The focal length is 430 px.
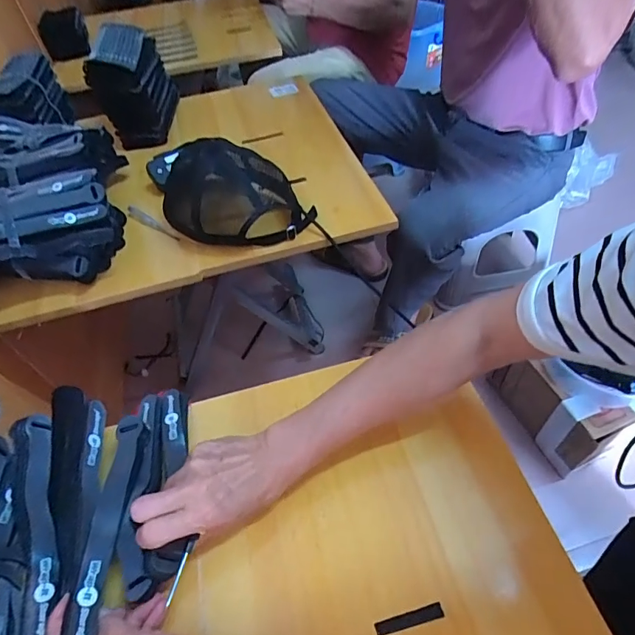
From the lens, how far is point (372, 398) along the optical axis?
0.37 m

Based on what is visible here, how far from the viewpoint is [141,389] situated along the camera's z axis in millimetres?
1176

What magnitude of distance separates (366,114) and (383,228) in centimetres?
50.4

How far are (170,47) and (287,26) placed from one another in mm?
406

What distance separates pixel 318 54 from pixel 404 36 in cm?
37.1

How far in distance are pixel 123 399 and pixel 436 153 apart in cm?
98.0

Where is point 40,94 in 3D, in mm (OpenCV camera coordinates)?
(-500, -404, 842)

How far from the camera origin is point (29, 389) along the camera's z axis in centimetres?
72.7

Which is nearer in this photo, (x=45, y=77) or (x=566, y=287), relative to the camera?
(x=566, y=287)

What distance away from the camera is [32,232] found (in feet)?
1.82

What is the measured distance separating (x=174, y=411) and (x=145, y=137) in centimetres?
61.3

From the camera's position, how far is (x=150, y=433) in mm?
435

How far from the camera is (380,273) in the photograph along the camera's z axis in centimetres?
131.2

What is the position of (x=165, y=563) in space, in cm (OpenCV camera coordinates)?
(-11.9, 19.3, 33.7)

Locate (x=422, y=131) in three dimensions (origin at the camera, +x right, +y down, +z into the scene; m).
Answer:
(0.239, -0.416, 0.988)

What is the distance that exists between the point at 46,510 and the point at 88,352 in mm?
801

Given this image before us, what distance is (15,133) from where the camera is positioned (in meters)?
0.75

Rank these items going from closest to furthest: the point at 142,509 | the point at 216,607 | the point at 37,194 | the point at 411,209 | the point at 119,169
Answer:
1. the point at 142,509
2. the point at 216,607
3. the point at 37,194
4. the point at 411,209
5. the point at 119,169

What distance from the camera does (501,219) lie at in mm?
812

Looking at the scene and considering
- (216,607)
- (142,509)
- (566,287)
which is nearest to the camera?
(566,287)

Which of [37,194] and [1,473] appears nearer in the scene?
[1,473]

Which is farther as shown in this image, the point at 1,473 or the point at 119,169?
the point at 119,169

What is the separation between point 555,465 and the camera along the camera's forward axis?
863 millimetres
